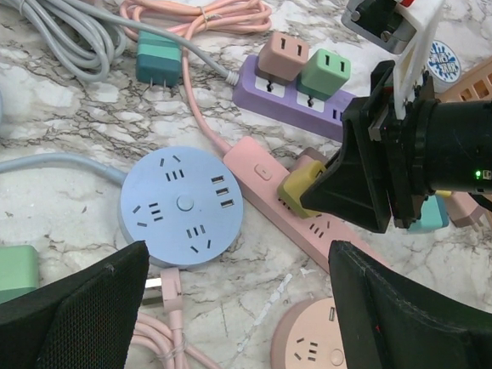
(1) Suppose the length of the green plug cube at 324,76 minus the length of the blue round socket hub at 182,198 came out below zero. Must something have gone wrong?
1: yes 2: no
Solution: 2
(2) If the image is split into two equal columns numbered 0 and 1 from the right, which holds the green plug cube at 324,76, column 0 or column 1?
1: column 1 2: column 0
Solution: 2
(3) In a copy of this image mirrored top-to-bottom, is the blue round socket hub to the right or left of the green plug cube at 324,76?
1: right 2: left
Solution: 2
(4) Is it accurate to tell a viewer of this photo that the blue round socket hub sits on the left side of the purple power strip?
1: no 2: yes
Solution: 2
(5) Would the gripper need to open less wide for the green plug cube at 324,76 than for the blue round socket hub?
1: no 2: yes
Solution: 2
